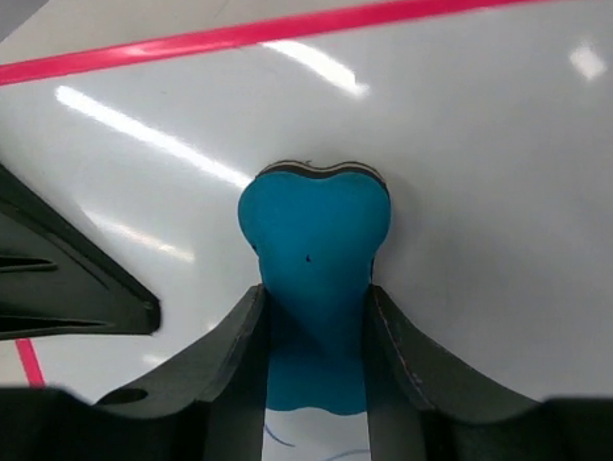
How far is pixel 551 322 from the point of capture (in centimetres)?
15.2

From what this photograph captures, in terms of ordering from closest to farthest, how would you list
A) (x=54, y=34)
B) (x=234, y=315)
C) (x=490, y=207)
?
(x=234, y=315)
(x=490, y=207)
(x=54, y=34)

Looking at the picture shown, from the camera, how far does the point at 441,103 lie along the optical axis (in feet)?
0.47

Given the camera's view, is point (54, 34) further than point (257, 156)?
Yes

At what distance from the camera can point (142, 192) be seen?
0.17 meters

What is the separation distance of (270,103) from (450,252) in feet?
0.23

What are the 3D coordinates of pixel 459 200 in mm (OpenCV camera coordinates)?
(45, -9, 149)

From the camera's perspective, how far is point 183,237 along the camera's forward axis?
0.550 feet

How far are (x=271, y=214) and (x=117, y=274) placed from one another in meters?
0.06

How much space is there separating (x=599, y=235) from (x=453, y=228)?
0.04 metres

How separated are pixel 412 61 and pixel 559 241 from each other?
0.217 feet

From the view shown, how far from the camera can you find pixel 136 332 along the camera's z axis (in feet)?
0.56

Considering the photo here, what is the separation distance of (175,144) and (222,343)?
80mm

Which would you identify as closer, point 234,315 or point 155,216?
point 234,315

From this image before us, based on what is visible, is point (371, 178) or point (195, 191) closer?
point (371, 178)

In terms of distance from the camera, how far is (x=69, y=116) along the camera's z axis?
0.16 m

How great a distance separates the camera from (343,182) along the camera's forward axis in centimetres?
13.3

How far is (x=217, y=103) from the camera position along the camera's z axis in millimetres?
154

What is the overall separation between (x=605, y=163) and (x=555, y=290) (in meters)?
0.04

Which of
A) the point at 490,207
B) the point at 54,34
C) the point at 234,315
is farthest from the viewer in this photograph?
the point at 54,34

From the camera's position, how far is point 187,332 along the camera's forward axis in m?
0.18

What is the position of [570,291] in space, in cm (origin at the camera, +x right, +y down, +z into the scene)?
(7.8, 1.8, 14.8)

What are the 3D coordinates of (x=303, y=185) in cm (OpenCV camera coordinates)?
(-0.1, -1.2, 13.4)
